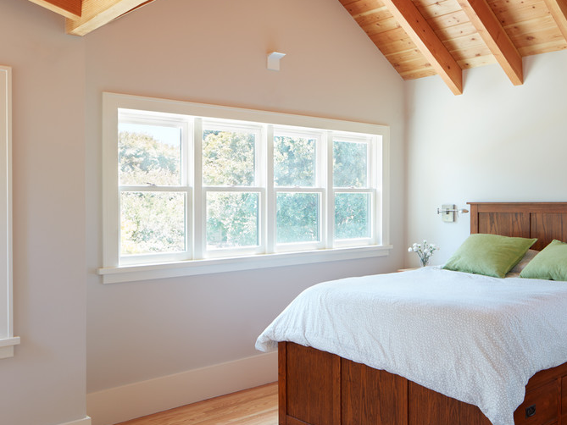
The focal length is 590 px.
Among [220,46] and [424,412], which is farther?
[220,46]

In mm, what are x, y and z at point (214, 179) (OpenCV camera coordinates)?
(-489, -236, 4288)

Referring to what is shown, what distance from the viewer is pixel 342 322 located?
3129mm

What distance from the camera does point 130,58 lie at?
3.78 m

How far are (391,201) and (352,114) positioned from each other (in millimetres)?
915

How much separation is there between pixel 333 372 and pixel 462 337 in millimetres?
887

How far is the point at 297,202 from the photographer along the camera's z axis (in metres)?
4.78

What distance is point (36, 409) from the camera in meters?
3.05

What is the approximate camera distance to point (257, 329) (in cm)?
446

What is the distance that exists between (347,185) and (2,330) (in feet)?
9.89

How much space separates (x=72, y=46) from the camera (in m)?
3.12

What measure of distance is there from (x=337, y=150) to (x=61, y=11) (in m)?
2.69

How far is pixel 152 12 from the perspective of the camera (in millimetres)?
3846

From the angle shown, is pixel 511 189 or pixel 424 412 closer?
pixel 424 412

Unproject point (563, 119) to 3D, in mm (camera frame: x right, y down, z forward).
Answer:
(2115, -702, 4282)

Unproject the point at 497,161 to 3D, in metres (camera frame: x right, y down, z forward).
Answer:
(1.75, -0.42, 4.70)

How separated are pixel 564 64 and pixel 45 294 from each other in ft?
12.5

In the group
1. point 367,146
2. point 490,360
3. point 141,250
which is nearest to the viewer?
point 490,360

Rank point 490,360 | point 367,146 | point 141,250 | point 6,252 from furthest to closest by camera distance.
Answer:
point 367,146, point 141,250, point 6,252, point 490,360

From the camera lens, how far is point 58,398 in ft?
10.2

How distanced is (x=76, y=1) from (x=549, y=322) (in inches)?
108

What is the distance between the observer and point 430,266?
470cm

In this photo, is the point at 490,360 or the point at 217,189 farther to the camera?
the point at 217,189
